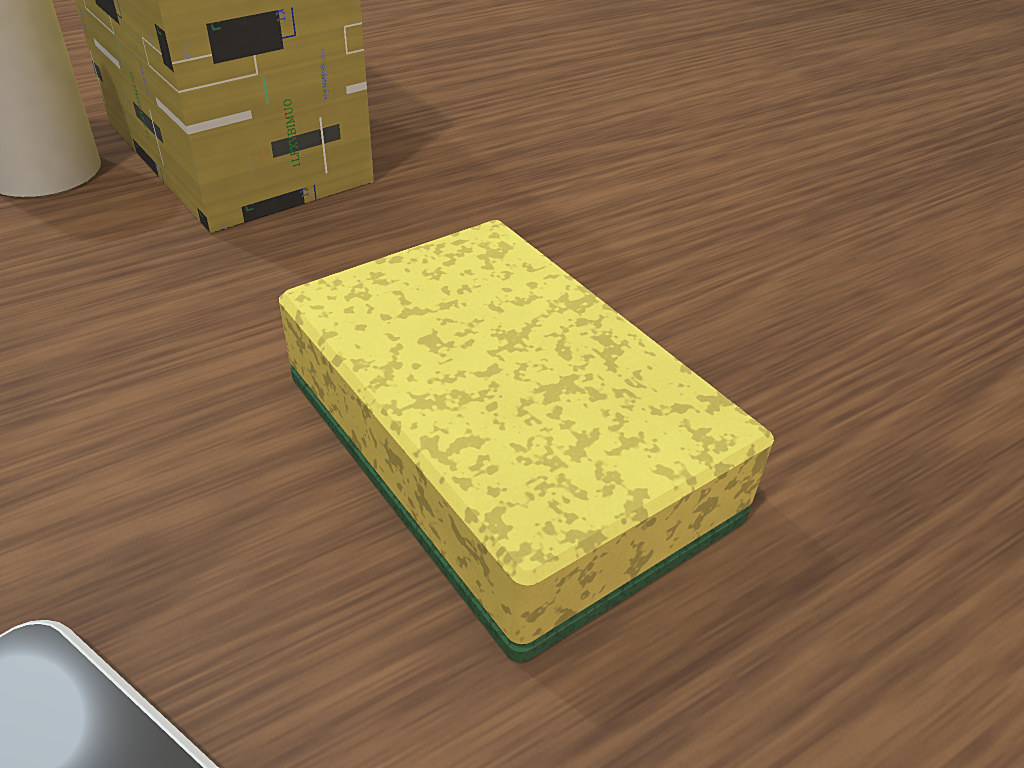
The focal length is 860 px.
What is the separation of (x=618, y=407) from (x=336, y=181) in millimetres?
175

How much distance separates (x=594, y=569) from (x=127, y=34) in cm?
24.3

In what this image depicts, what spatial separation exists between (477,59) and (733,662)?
0.340 meters

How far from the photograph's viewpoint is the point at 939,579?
0.207m

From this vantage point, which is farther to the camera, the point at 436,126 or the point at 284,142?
the point at 436,126

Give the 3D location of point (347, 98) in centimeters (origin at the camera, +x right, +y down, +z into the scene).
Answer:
(-5.9, -10.2, 30.9)

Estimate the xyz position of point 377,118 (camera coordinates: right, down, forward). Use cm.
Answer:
(-5.9, -11.7, 38.0)

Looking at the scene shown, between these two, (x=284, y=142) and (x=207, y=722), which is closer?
(x=207, y=722)

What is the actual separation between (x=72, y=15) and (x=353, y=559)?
398mm

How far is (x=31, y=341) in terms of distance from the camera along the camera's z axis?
259 mm

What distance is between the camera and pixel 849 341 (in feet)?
0.900

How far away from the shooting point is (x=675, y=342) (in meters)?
0.271

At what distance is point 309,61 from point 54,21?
91mm

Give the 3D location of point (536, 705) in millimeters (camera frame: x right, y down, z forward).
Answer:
(5, 67, 179)

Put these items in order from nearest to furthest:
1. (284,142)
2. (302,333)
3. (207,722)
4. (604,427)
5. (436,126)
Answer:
(207,722), (604,427), (302,333), (284,142), (436,126)

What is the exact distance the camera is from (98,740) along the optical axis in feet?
0.530

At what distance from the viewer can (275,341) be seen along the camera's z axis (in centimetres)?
26.3

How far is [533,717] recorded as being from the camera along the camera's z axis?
17.7 cm

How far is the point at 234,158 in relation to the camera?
29.5cm

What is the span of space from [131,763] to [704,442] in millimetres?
132

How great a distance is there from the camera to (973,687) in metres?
0.186

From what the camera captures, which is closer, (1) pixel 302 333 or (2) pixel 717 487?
(2) pixel 717 487

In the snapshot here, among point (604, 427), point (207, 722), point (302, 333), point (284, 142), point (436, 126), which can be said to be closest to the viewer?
point (207, 722)
